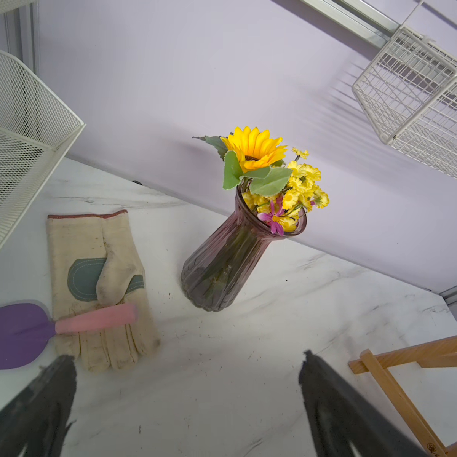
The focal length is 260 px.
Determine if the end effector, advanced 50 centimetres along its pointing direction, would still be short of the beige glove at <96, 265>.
no
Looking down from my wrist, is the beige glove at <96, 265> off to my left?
yes
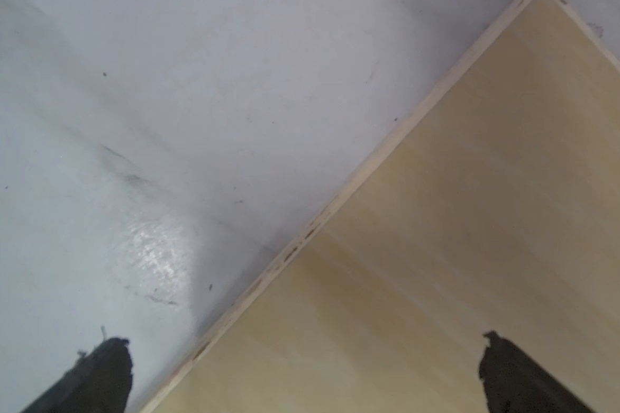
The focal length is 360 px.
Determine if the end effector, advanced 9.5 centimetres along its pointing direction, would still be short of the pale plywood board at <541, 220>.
no
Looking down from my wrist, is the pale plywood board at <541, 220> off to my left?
no
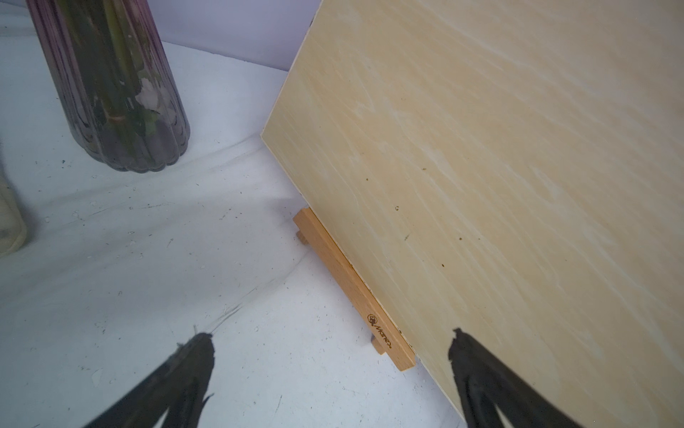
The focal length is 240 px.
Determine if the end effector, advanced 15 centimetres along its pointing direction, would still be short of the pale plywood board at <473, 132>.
no
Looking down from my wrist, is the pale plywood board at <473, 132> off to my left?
no
